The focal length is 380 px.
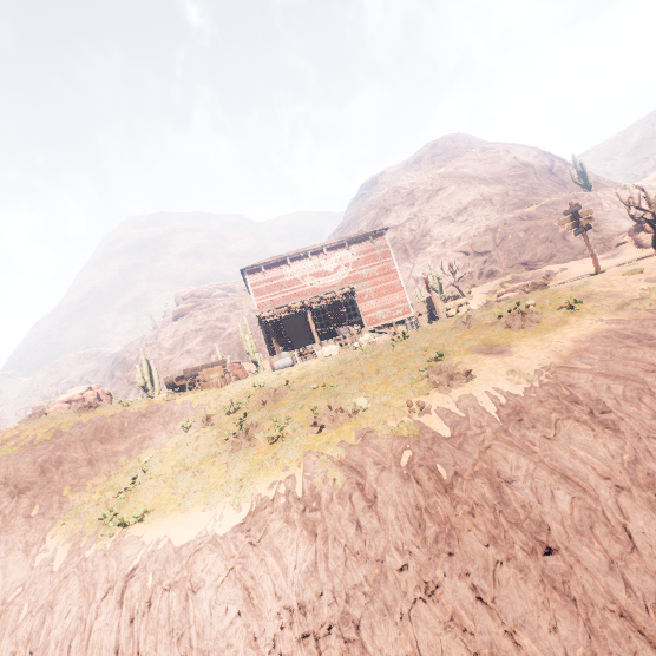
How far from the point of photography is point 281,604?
286 inches

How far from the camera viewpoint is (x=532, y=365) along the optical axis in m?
10.6

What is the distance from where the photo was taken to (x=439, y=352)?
13.2 meters

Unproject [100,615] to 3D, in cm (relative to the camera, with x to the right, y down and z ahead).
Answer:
(-496, 625, 813)

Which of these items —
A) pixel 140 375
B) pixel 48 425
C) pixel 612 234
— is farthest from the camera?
pixel 612 234

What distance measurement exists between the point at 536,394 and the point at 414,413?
2.90 metres

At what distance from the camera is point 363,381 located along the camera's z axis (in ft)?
43.6

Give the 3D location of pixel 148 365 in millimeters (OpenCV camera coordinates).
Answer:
(-13888, 2846, 28454)

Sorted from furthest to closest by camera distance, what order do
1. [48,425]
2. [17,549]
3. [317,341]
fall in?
1. [317,341]
2. [48,425]
3. [17,549]

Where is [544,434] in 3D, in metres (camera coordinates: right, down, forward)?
(4.67, 2.31, 8.48)

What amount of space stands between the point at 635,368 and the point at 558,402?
215 centimetres

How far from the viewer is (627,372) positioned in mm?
9378

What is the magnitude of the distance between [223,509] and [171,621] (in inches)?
91.0

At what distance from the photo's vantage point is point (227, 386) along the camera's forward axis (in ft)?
62.5

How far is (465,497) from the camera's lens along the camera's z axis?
312 inches

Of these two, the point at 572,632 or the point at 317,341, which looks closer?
the point at 572,632

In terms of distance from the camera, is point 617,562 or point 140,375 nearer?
point 617,562

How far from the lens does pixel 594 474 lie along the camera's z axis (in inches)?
305

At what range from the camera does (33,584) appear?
978 centimetres

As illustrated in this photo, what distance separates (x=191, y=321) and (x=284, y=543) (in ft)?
180

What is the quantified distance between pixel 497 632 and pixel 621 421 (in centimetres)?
495

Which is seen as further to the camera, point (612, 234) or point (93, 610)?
point (612, 234)

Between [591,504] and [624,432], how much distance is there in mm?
1861
